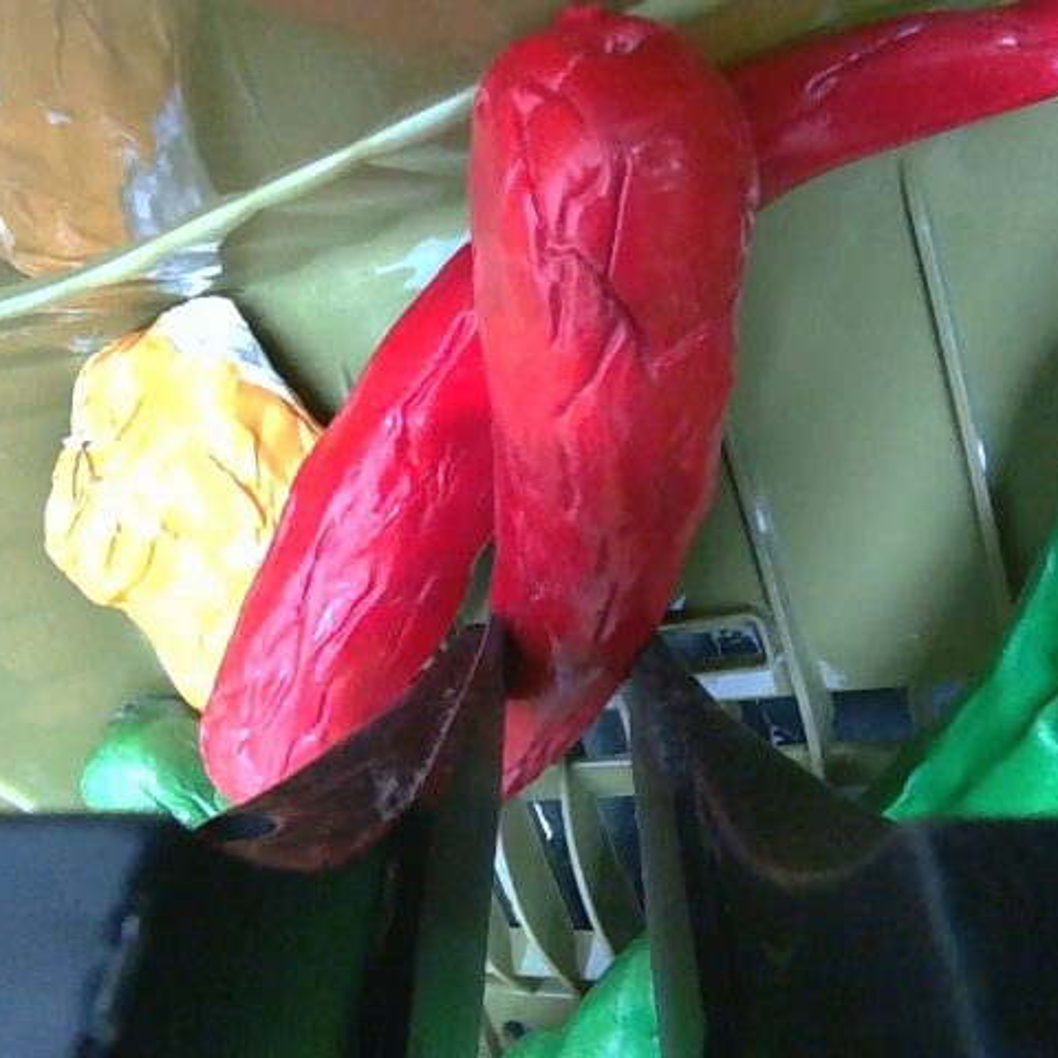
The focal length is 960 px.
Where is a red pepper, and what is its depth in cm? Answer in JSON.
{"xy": [613, 199], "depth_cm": 8.8}
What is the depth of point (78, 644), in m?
0.191
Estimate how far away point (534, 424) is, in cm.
10.2
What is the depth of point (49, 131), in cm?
14.9
